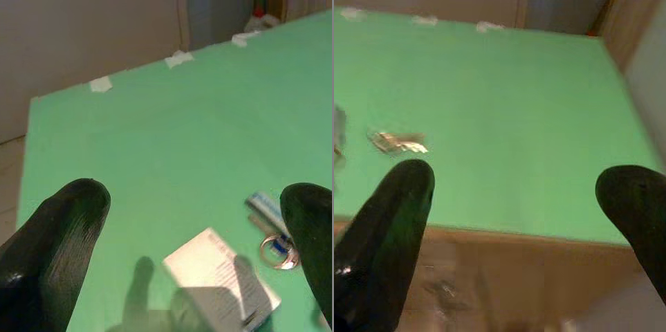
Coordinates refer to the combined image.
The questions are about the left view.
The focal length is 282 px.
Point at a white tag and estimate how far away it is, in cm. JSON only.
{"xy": [219, 274], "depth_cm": 21.6}
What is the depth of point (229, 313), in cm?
19.7
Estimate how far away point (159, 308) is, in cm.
20.9
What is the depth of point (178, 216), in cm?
26.0
